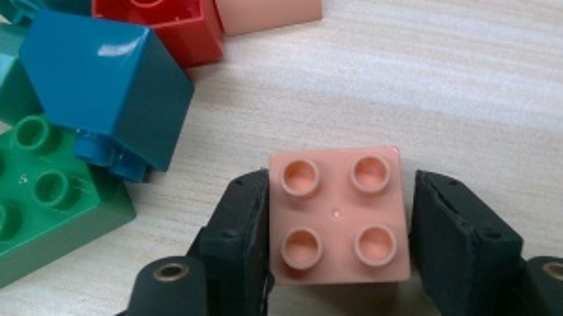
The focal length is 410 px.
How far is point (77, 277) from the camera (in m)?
0.116
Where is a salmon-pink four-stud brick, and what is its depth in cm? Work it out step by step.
Position in the image: (337, 204)
Edge pixels: (334, 149), (341, 282)
Apparent size = √((341 - 334)² + (282 - 149)²) = 133 px
Real size ≈ 2.9 cm
Depth = focal length × real size / apparent size = 410 × 2.9 / 133 = 8.9 cm
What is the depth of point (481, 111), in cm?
12.1
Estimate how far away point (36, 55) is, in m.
0.099
